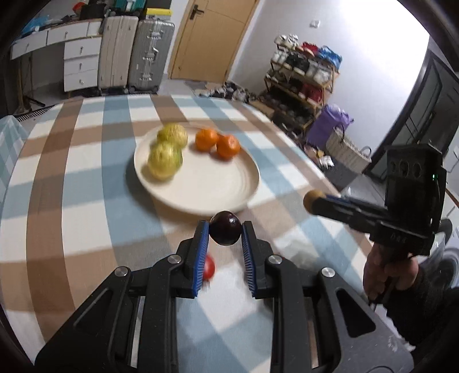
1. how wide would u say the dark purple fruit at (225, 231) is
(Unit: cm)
Approximately 2.4cm.
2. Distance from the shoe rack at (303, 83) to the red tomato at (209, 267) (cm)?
Around 175.9cm.
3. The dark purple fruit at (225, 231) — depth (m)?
Close to 0.116m.
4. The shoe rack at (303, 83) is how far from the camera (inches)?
Roughly 54.5in from the viewpoint.
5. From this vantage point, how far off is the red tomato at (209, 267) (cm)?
The red tomato at (209, 267) sits about 16.1cm away.
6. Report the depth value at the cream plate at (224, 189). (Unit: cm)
That's 27.4cm.
